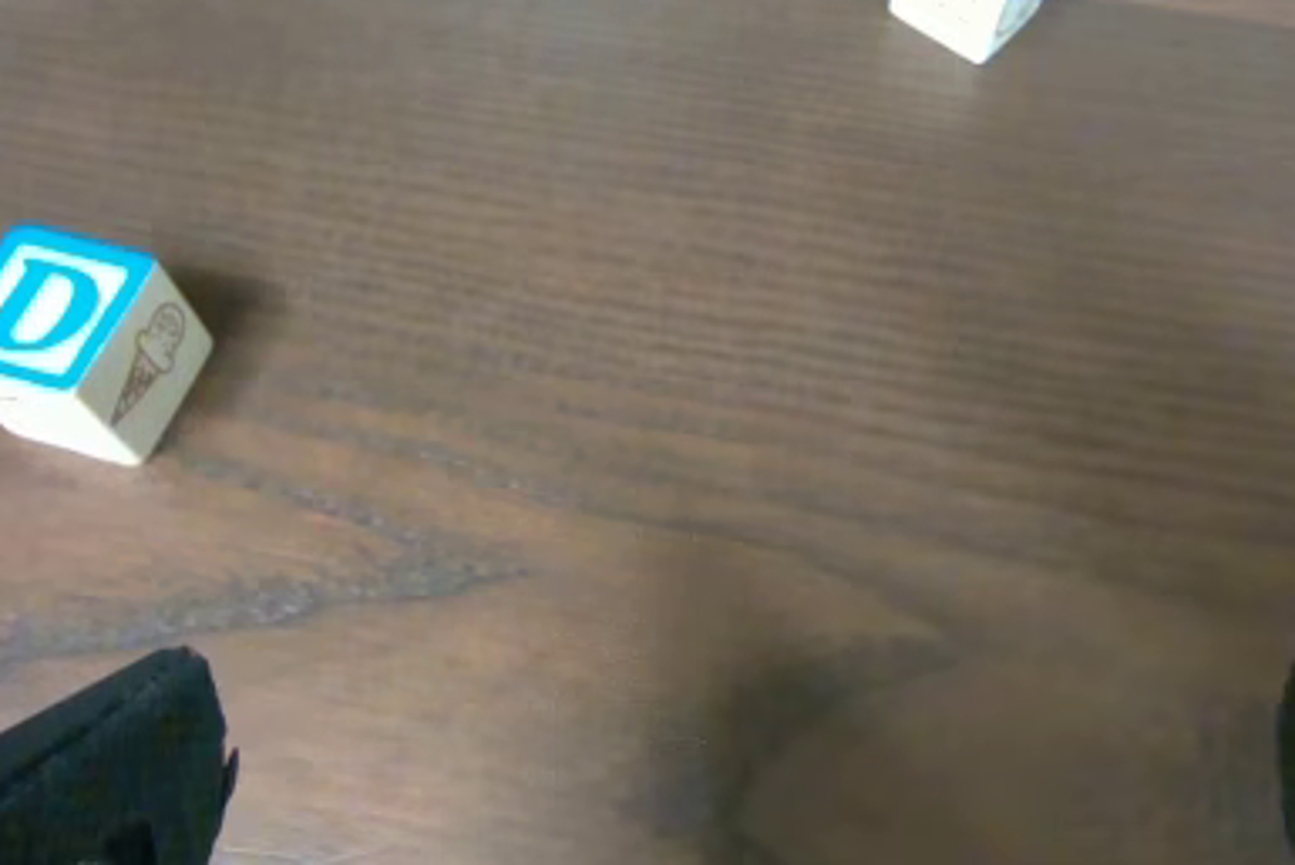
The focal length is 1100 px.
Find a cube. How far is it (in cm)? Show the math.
Location: (65, 341)
Endpoints: (14, 429), (144, 253)
Size in pixels = sqrt((144 - 14)**2 + (429 - 253)**2) = 219 px
Physical size ~ 4.1 cm
Distance = focal length * physical size / size in pixels = 1100 * 4.1 / 219 = 20.6 cm
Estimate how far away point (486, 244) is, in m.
0.241
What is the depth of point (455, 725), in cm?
18.9
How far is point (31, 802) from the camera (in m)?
0.075
